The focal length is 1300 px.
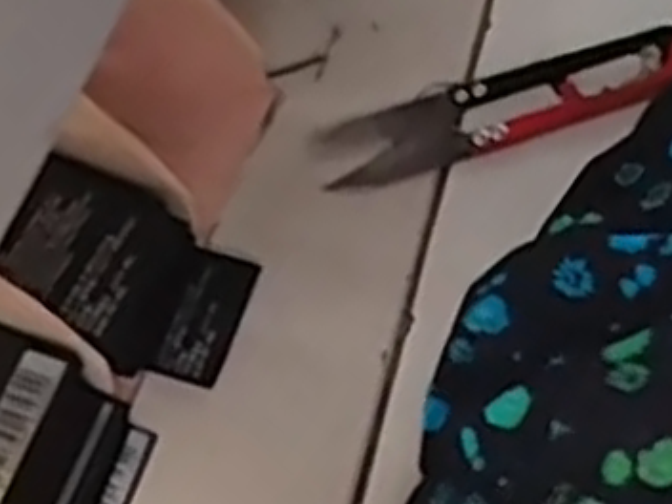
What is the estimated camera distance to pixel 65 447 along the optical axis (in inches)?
12.00

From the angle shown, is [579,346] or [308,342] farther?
[308,342]

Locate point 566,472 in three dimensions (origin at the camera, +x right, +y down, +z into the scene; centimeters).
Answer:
(4.4, 4.2, 24.6)

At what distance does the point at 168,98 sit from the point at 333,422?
0.307 ft

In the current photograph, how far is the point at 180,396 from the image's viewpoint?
31.4 cm

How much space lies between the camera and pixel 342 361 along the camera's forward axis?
32.1 centimetres

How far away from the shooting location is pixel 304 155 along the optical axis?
34.7cm

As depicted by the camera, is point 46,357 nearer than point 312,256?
Yes

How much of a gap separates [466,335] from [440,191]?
0.074 m

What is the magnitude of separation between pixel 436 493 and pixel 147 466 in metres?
0.076

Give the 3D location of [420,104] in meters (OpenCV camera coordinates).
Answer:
(0.023, -0.040, 0.350)

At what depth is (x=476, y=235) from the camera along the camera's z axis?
32.6 centimetres

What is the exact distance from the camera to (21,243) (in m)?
0.298

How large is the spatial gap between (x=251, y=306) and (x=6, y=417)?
0.071 metres

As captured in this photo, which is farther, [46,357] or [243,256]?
[243,256]

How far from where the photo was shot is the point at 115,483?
0.305 metres

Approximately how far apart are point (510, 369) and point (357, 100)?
0.110 meters

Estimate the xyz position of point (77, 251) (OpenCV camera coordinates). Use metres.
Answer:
(-0.059, 0.000, 0.300)

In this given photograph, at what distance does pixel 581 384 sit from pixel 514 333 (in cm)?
2.8

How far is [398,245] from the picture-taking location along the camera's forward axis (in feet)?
1.097

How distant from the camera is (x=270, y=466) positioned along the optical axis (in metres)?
0.306
